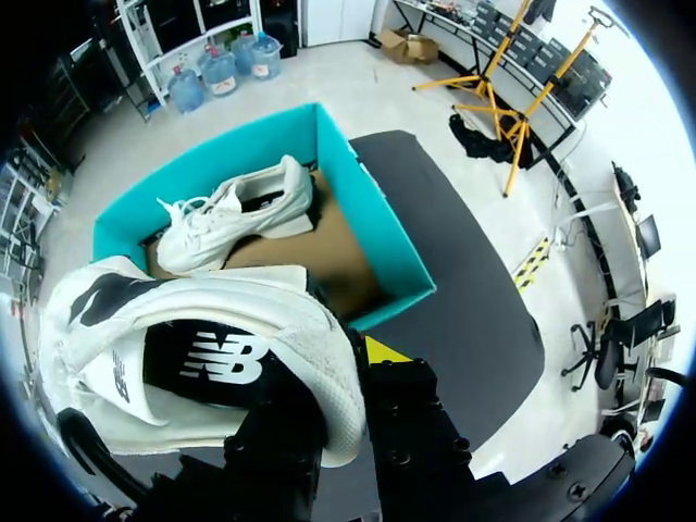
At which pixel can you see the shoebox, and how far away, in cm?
(375, 233), 28.9 cm

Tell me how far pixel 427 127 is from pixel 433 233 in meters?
1.526

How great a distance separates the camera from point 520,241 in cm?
134.8

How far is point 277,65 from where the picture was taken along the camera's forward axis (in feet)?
5.249

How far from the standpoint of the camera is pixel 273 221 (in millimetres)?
308

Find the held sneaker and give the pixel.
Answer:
(197, 348)

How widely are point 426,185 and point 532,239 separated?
157.1 cm

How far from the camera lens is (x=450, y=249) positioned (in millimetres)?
397

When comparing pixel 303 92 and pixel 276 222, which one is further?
pixel 303 92

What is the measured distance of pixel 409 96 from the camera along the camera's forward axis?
160.3cm

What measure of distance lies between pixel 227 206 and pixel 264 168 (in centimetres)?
11.5

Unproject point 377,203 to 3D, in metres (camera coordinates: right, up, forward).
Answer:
(0.030, 0.057, 0.244)

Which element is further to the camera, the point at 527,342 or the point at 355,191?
the point at 527,342

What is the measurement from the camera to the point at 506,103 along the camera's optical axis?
5.376 ft

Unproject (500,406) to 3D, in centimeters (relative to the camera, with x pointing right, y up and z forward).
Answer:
(31.3, -31.0, 32.4)

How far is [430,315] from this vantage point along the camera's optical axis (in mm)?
361

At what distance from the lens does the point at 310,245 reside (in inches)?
14.35

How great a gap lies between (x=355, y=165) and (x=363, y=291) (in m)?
0.188

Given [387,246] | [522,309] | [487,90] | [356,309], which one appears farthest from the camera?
[487,90]
